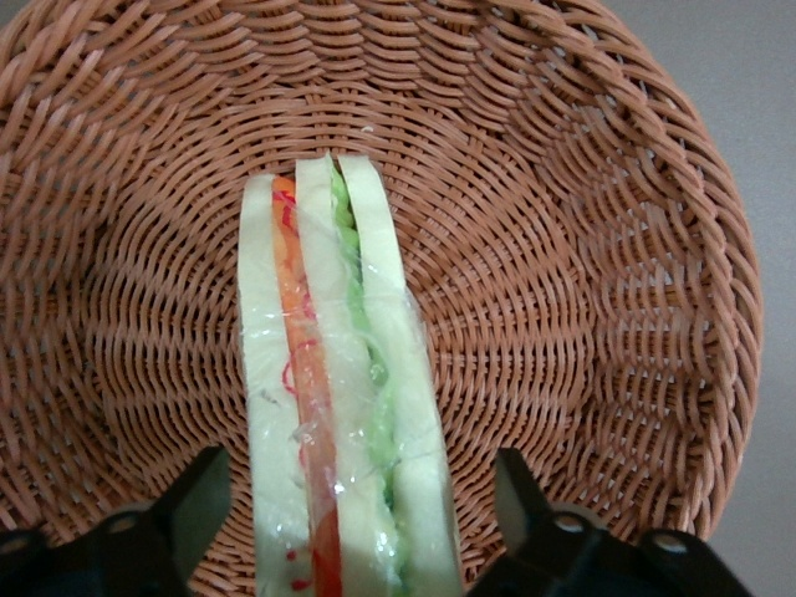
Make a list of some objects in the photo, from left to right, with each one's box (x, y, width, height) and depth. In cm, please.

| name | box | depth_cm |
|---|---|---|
| brown wicker basket | [0, 0, 761, 595] | 19.2 |
| wrapped sandwich | [239, 157, 222, 440] | 11.8 |

